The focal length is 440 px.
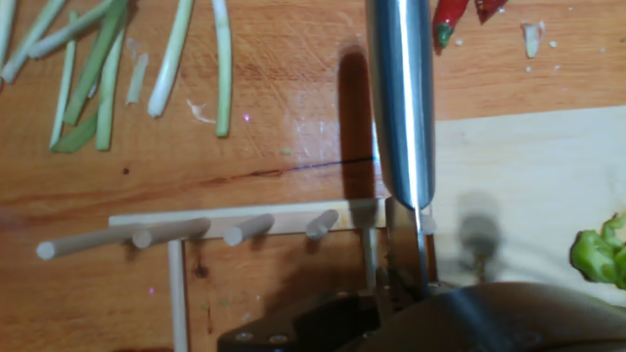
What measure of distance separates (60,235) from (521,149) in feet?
1.046

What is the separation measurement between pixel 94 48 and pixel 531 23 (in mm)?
300

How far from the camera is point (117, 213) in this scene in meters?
0.313

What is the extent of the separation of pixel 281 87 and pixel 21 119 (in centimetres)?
18.8

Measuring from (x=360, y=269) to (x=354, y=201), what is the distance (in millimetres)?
47

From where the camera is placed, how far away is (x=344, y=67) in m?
0.310

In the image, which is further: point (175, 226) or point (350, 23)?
point (350, 23)

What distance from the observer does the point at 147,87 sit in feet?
1.030

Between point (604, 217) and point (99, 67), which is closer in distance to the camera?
point (604, 217)

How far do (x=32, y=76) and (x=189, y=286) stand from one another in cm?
18.7

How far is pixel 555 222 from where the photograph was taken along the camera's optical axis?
0.280 m

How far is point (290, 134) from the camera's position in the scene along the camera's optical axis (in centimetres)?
30.9

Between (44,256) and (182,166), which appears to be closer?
(44,256)

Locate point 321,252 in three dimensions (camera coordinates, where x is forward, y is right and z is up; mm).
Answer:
(304, 1, -52)

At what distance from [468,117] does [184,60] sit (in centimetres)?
20.3

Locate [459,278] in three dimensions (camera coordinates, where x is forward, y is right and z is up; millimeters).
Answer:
(282, 89, -64)

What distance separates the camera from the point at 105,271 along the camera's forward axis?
311 millimetres

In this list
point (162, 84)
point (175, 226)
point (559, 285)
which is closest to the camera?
point (175, 226)

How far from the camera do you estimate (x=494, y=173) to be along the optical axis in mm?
283

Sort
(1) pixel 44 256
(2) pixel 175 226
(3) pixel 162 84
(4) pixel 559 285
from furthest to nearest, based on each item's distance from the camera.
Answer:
(3) pixel 162 84 > (4) pixel 559 285 > (2) pixel 175 226 > (1) pixel 44 256

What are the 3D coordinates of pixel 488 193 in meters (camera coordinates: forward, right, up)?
(0.283, 0.108, -0.010)

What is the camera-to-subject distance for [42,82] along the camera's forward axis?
31.7 cm

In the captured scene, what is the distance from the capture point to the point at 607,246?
269mm
